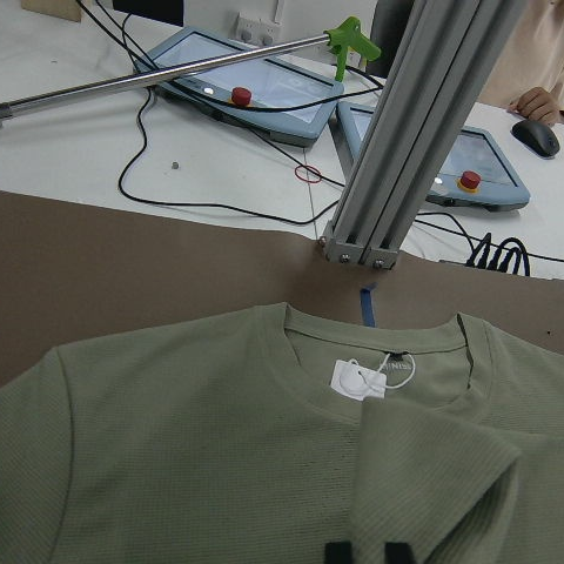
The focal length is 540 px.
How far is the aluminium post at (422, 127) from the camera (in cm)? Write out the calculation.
Actual size ≈ 6.5 cm
Edge pixels: (377, 104), (453, 143)
Size in pixels = sqrt((453 - 377)^2 + (143 - 104)^2) = 85 px
Distance from the camera = focal length * actual size / size in pixels = 540 * 6.5 / 85 = 41.3 cm
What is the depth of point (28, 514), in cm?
29.7
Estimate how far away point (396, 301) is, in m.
0.499
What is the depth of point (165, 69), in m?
0.793
